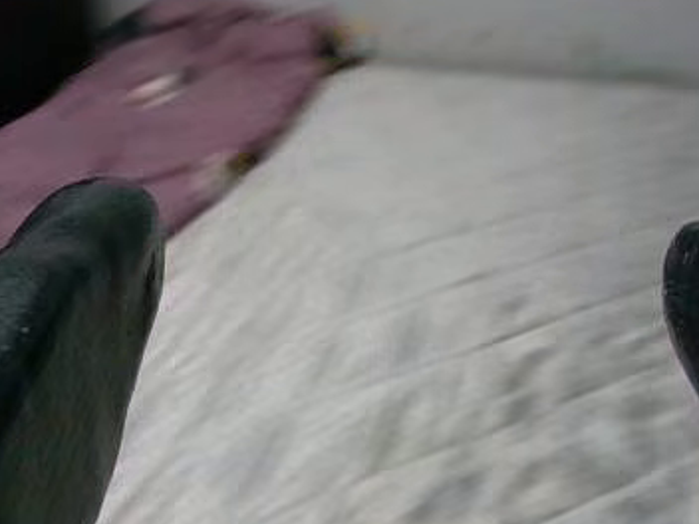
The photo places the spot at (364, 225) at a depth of 0.96 m.
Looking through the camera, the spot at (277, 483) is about 0.63 m away.
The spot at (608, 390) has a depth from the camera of 0.70 m.
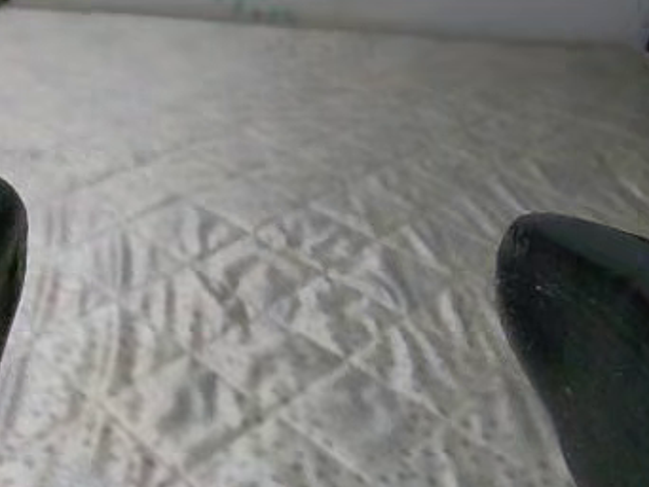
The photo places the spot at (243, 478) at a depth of 0.56 m.
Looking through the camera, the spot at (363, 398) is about 0.64 m away.
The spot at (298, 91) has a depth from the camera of 1.14 m.
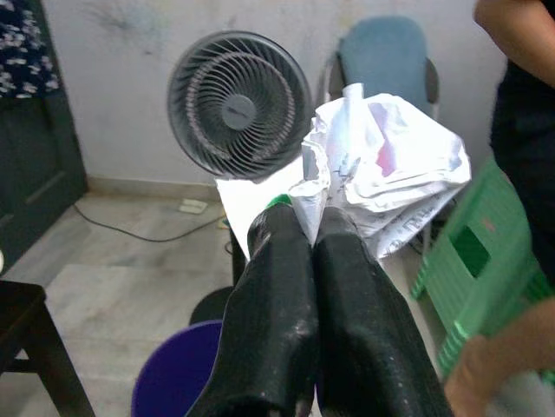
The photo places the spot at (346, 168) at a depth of 0.10 m.
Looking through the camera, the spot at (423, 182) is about 0.10 m away.
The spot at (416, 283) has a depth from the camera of 1.14 m.
